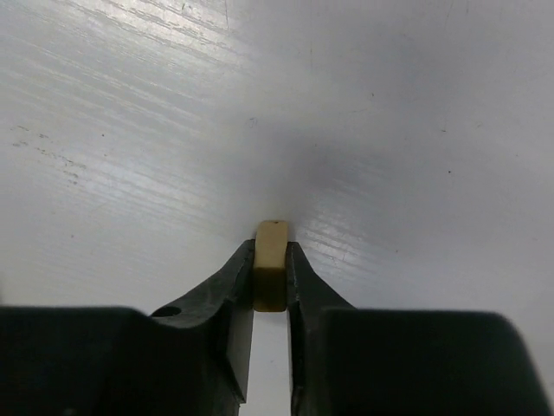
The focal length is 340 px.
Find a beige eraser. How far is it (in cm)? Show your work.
Location: (272, 236)
Edge pixels: (269, 311), (271, 221)
Size in the image = √((271 − 269)² + (311 − 221)²) = 90 px
Actual size ≈ 3.7 cm
Depth = focal length × actual size ÷ size in the image = 340 × 3.7 ÷ 90 = 14.0 cm
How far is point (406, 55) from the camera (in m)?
0.120
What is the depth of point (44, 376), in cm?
3.0
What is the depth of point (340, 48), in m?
0.118
